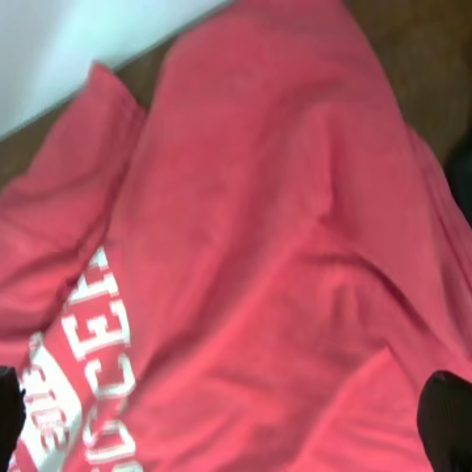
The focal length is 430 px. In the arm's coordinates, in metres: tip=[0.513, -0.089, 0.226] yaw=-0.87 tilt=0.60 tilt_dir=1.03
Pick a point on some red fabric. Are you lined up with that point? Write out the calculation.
Red fabric: pixel (283, 293)
Going straight down, the gripper lands at: (288, 321)
Gap right in the image ~ -0.003 m
Gap up in the image ~ 0.021 m
Image right, in the arm's axes = (cos(yaw), sin(yaw)) = (cos(-0.87), sin(-0.87)) = (0.645, -0.764)
Image up, in the arm's axes = (-sin(yaw), cos(yaw)) = (0.764, 0.645)
Move = gap right * image right + gap up * image up = -0.003 * (0.645, -0.764) + 0.021 * (0.764, 0.645) = (0.014, 0.016) m
Target = tip + move = (0.513, -0.089) + (0.014, 0.016) = (0.527, -0.073) m
Length of the move = sqrt(0.014**2 + 0.016**2) = 0.021 m
Lined up (within 0.02 m)? 0.021 >= 0.02, so no
